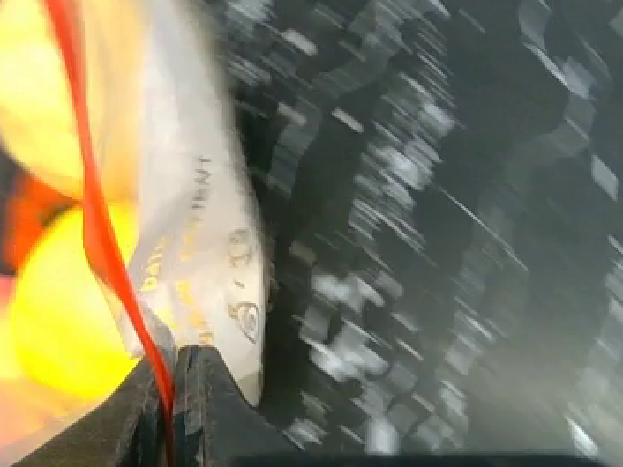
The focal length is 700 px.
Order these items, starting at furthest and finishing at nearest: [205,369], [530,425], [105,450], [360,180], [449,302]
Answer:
1. [360,180]
2. [449,302]
3. [530,425]
4. [205,369]
5. [105,450]

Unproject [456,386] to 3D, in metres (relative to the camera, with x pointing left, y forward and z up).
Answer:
(-0.053, 0.265, -0.057)

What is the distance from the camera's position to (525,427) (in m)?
0.253

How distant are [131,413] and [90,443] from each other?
0.014m

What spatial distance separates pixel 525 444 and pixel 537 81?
140 mm

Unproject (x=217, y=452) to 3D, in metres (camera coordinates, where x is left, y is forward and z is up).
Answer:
(0.012, 0.084, -0.027)

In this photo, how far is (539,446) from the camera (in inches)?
9.85

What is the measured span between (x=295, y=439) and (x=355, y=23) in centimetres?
18.6

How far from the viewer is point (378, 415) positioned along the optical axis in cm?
27.0

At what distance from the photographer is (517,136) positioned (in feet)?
0.941

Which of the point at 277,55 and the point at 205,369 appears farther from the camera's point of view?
the point at 277,55

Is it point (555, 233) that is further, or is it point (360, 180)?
point (360, 180)

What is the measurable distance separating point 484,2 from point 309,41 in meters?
0.076

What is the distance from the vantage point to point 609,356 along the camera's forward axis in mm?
253

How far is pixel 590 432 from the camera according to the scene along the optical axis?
0.810ft

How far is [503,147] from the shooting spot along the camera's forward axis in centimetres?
28.7

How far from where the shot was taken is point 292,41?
33.5 centimetres

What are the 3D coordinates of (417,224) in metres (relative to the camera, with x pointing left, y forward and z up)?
(-0.042, 0.288, 0.003)

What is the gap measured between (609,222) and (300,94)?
0.139 m

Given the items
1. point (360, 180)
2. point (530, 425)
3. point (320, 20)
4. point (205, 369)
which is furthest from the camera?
point (320, 20)

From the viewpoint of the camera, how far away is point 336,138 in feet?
1.023

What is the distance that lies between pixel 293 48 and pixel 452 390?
17.2 cm

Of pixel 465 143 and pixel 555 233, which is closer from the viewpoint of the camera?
pixel 555 233
